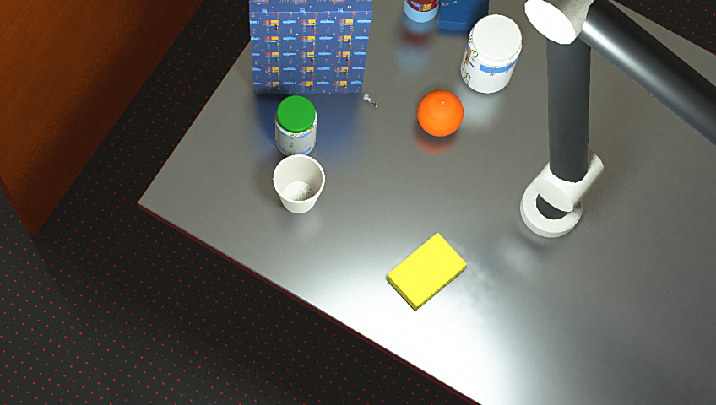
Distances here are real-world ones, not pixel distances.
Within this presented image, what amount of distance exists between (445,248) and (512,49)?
346 mm

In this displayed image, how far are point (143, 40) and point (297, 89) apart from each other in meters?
0.767

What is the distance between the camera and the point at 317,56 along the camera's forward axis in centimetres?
220.4

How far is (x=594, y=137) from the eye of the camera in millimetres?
2345

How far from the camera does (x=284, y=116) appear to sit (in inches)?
86.57

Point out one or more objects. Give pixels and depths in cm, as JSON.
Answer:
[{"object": "cup", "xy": [299, 182], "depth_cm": 228.7}, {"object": "box", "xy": [309, 45], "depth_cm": 216.7}]

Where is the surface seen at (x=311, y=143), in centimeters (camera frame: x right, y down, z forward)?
(-7.7, -9.9, 227.3)

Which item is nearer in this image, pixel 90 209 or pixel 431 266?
pixel 431 266

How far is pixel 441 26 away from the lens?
94.16 inches

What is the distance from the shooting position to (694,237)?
2.294 m

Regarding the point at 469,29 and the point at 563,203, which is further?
the point at 469,29

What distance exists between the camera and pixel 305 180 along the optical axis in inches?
89.83

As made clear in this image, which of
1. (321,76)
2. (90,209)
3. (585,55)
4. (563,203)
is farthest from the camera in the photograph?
(90,209)

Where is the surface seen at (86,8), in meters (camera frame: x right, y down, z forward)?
(-0.518, -0.370, 2.597)

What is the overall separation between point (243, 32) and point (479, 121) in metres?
1.005

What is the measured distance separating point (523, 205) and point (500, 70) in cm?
22.9

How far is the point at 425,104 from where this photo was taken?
228.2 cm

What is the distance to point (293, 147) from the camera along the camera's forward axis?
2254 mm
